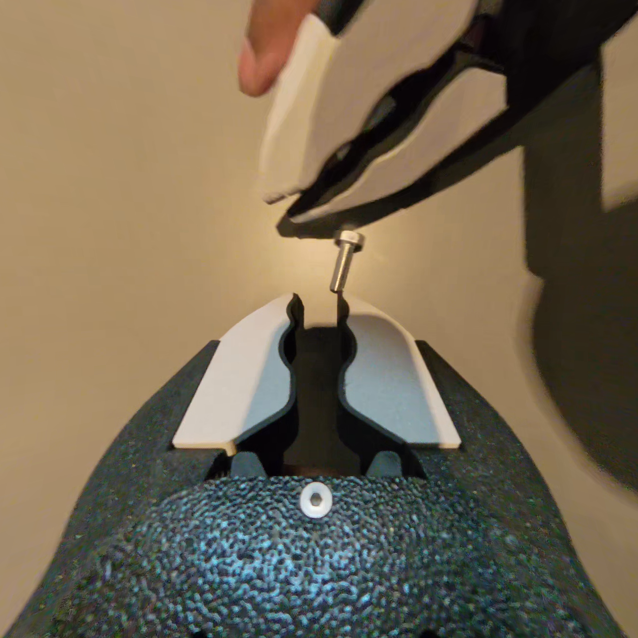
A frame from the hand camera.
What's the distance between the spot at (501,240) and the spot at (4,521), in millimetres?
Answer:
~331 mm
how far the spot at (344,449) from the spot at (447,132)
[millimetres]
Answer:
~158 mm
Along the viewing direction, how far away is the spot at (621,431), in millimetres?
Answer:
~147 mm
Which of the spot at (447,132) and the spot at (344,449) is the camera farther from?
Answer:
The spot at (344,449)
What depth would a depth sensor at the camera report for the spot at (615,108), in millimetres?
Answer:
~134 mm
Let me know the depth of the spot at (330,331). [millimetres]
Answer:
~148 mm
